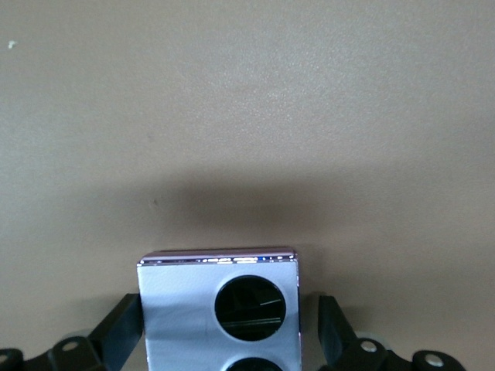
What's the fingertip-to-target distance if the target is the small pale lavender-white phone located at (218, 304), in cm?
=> 3.2 cm
